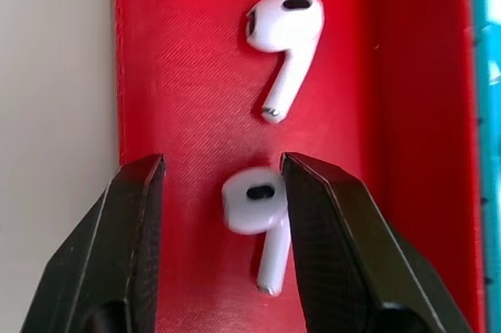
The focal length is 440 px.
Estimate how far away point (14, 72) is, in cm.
11.6
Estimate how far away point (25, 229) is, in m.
0.113
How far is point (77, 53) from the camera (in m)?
0.117
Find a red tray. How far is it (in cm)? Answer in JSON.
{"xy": [382, 109], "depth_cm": 12.5}
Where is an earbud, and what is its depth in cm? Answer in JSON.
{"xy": [287, 21], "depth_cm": 11.3}
